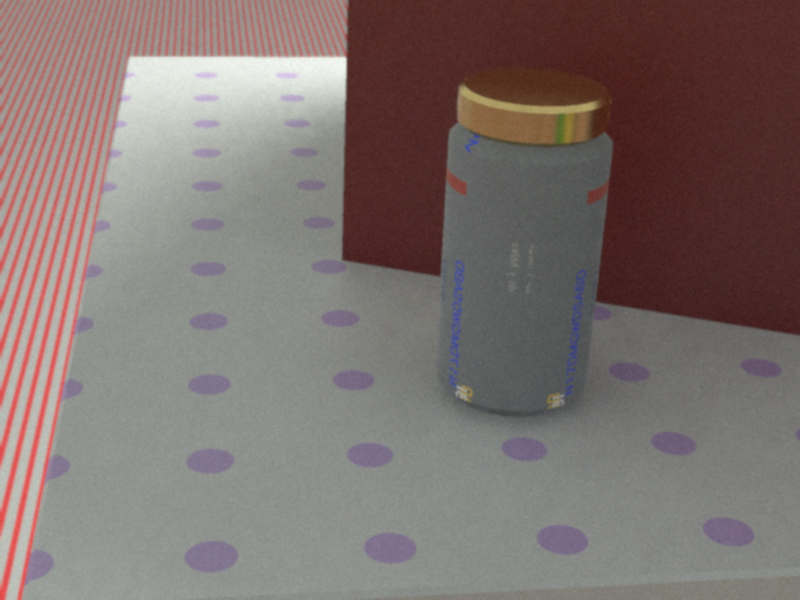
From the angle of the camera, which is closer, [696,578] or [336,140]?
[696,578]

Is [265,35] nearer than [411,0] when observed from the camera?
No

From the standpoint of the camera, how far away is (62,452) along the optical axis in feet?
1.58

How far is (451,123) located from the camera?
60.8cm

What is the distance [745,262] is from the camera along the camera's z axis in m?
0.59

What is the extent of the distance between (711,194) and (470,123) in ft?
0.51

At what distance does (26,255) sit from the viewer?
220.1 cm

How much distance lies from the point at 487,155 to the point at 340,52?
3.10 meters

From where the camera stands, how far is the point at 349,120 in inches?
24.55

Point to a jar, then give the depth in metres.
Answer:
(522,239), 0.481 metres

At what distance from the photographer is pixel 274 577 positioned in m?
0.42

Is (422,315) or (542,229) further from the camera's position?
(422,315)

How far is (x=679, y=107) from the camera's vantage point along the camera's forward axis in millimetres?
573

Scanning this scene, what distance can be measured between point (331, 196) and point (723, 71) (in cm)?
25.1

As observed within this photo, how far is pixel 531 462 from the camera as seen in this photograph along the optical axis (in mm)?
489

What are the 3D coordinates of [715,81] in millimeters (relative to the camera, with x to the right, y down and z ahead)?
(135, -93, 564)

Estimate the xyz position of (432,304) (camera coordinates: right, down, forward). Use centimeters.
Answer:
(1.5, 0.2, 61.2)

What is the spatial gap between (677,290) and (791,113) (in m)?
0.10
